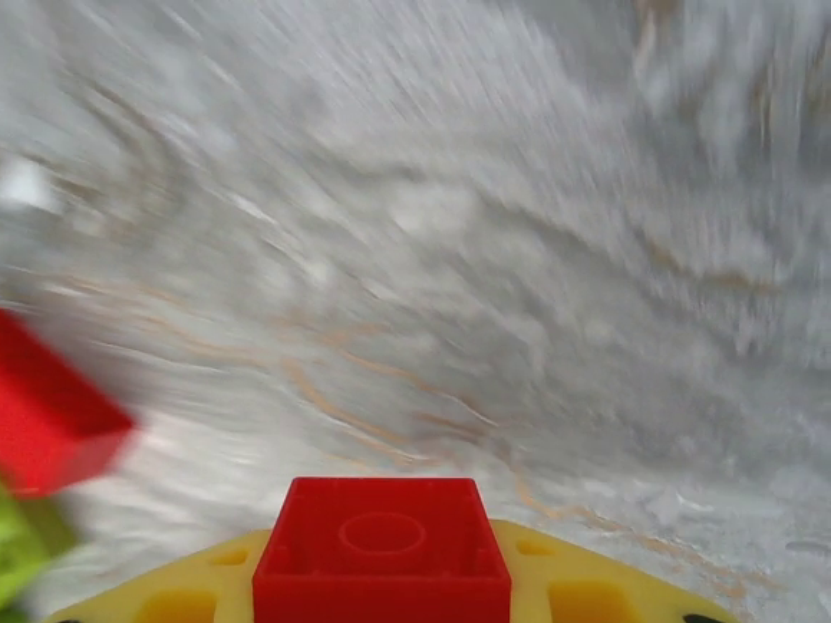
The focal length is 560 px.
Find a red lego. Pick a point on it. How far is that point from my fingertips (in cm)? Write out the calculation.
Where the fingertips would meet: at (380, 557), depth: about 9.3 cm
Red lego: at (382, 582), depth: about 6.2 cm
Forward = object depth - fingertip depth = 6.2 - 9.3 = -3.1 cm
Right of the fingertips: about 0.0 cm
Down from the fingertips: about -0.9 cm
Straight-line distance = sqrt(forward^2 + right^2 + down^2) = sqrt((-3.1)^2 + 0.0^2 + (-0.9)^2) = 3.2 cm
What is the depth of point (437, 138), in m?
0.159
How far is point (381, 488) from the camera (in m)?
0.084
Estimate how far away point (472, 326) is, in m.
0.157
